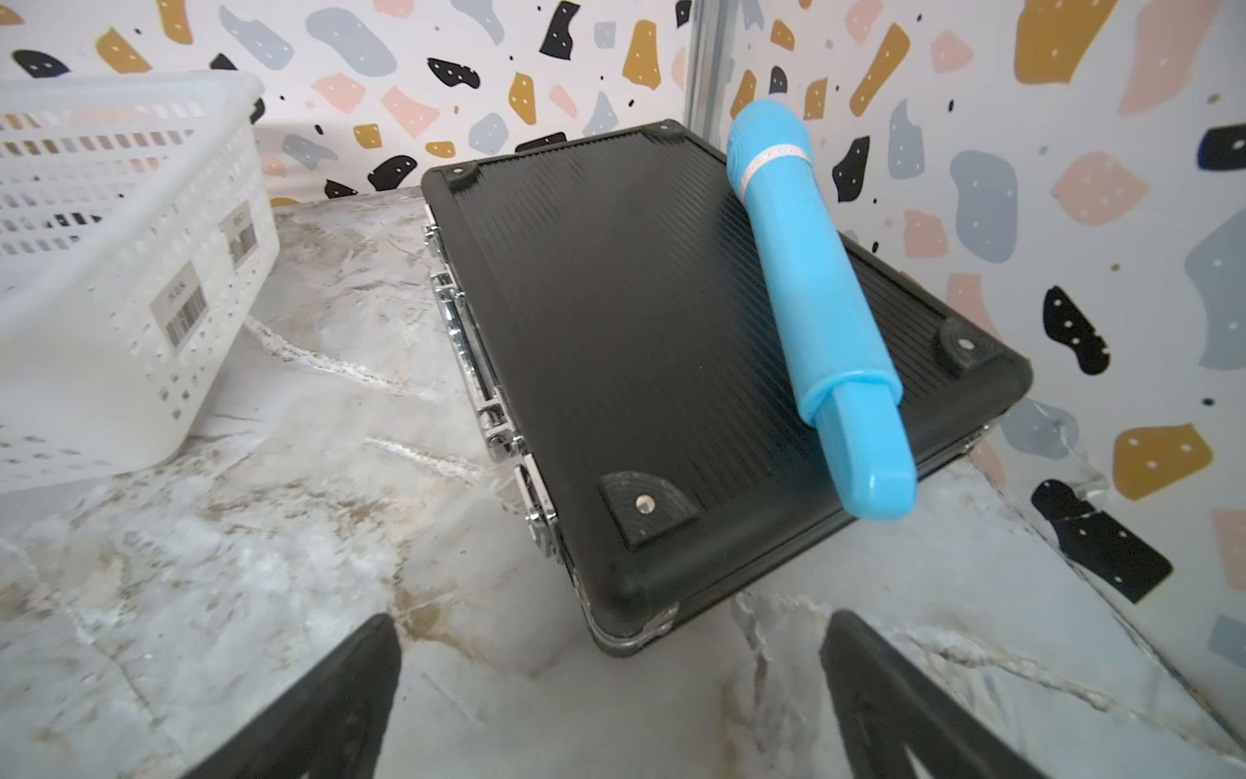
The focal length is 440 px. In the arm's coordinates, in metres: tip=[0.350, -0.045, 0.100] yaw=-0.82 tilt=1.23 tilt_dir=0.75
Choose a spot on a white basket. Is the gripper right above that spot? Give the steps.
White basket: at (122, 270)
Going straight down, the gripper lands at: (616, 715)
Gap right in the image ≈ -0.198 m
Gap up in the image ≈ 0.119 m
Image right, in the arm's axes = (cos(yaw), sin(yaw)) = (cos(-0.82), sin(-0.82)) = (0.682, -0.731)
Image up, in the arm's axes = (-sin(yaw), cos(yaw)) = (0.731, 0.682)
Move = gap right × image right + gap up × image up = -0.198 × (0.682, -0.731) + 0.119 × (0.731, 0.682) = (-0.048, 0.226) m
Target = tip + move = (0.350, -0.045) + (-0.048, 0.226) = (0.302, 0.181) m
Length of the move = √((-0.048)² + 0.226²) = 0.231 m
Lined up (within 0.02 m)? 0.231 ≥ 0.02, so no
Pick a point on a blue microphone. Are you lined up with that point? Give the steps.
Blue microphone: at (823, 304)
Going straight down, the gripper lands at: (616, 715)
Gap right in the image ≈ 0.074 m
Gap up in the image ≈ 0.101 m
Image right, in the arm's axes = (cos(yaw), sin(yaw)) = (cos(-0.82), sin(-0.82)) = (0.682, -0.731)
Image up, in the arm's axes = (-sin(yaw), cos(yaw)) = (0.731, 0.682)
Move = gap right × image right + gap up × image up = 0.074 × (0.682, -0.731) + 0.101 × (0.731, 0.682) = (0.124, 0.015) m
Target = tip + move = (0.350, -0.045) + (0.124, 0.015) = (0.474, -0.030) m
Length of the move = √(0.124² + 0.015²) = 0.125 m
Lined up (within 0.02 m)? 0.125 ≥ 0.02, so no
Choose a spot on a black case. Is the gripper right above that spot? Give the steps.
Black case: at (641, 338)
Going straight down, the gripper lands at: (616, 715)
Gap right in the image ≈ 0.009 m
Gap up in the image ≈ 0.116 m
Image right, in the arm's axes = (cos(yaw), sin(yaw)) = (cos(-0.82), sin(-0.82)) = (0.682, -0.731)
Image up, in the arm's axes = (-sin(yaw), cos(yaw)) = (0.731, 0.682)
Move = gap right × image right + gap up × image up = 0.009 × (0.682, -0.731) + 0.116 × (0.731, 0.682) = (0.091, 0.073) m
Target = tip + move = (0.350, -0.045) + (0.091, 0.073) = (0.441, 0.028) m
Length of the move = √(0.091² + 0.073²) = 0.117 m
Lined up (within 0.02 m)? 0.117 ≥ 0.02, so no
